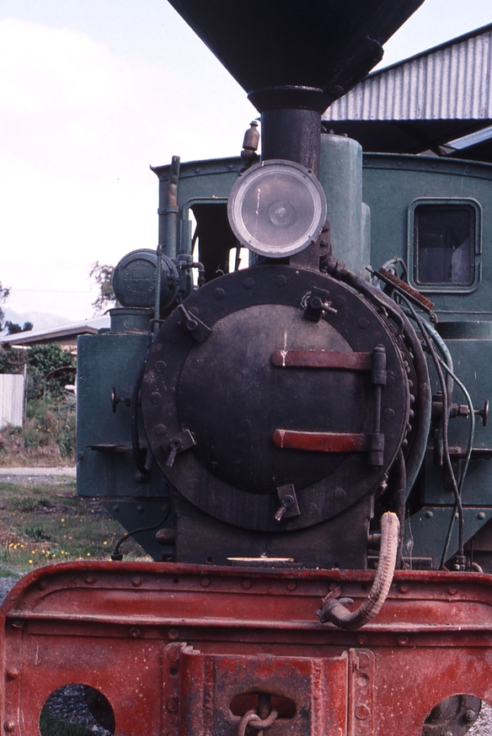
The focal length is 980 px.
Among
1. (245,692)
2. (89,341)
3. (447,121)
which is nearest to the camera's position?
(245,692)

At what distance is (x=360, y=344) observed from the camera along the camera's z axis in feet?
11.0

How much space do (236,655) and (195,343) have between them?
3.52 ft

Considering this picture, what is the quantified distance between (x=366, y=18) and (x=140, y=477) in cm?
206

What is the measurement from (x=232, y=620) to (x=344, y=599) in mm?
371

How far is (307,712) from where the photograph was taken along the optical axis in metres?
2.99

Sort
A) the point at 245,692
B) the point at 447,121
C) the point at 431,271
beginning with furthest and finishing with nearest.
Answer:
the point at 447,121
the point at 431,271
the point at 245,692

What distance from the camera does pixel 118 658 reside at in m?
3.20

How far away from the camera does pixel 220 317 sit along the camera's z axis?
344cm

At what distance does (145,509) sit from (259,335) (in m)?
1.25

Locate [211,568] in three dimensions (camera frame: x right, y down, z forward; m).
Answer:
(-0.11, 0.65, 3.17)

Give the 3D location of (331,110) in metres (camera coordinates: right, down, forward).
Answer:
(0.94, -2.84, 10.74)

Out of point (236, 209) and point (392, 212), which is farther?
point (392, 212)

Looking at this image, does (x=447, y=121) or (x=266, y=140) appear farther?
(x=447, y=121)

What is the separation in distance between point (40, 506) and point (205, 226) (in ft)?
28.4

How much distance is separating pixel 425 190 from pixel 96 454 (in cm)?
234

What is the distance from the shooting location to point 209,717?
9.91 feet

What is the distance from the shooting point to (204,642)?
3168mm

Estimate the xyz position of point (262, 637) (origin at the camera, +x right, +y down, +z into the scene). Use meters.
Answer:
(0.05, 0.87, 3.13)

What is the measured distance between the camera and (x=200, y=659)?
120 inches

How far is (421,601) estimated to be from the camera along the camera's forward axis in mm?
3161

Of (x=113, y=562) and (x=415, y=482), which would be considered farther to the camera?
(x=415, y=482)

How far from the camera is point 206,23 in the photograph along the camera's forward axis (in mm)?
3781
